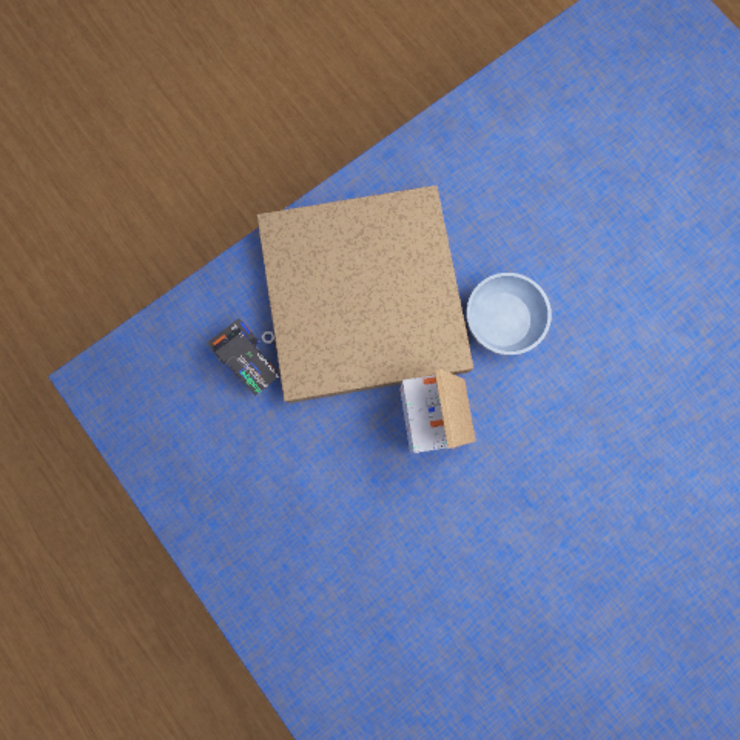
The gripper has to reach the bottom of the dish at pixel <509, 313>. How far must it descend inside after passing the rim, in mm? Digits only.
34
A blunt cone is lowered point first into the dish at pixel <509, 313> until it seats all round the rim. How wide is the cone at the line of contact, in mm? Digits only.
103
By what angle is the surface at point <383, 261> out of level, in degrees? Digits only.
0
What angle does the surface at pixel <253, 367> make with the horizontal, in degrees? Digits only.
37
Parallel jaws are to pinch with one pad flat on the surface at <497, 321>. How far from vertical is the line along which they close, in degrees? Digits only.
0
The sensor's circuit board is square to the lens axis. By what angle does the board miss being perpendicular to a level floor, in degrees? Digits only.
82
